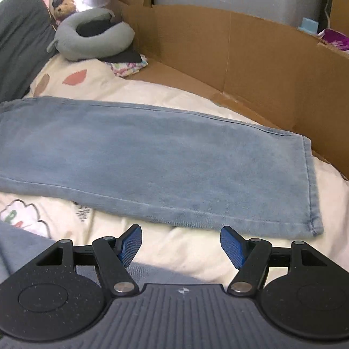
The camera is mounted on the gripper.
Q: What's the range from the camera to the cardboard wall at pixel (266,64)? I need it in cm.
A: Approx. 31.6cm.
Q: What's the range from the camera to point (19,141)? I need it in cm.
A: Approx. 39.7cm.
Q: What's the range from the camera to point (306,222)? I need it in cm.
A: Approx. 22.8cm.
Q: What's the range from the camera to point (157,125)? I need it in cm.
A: Approx. 36.4cm.
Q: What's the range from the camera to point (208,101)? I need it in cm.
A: Approx. 41.4cm.
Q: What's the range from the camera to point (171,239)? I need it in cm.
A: Approx. 24.6cm.
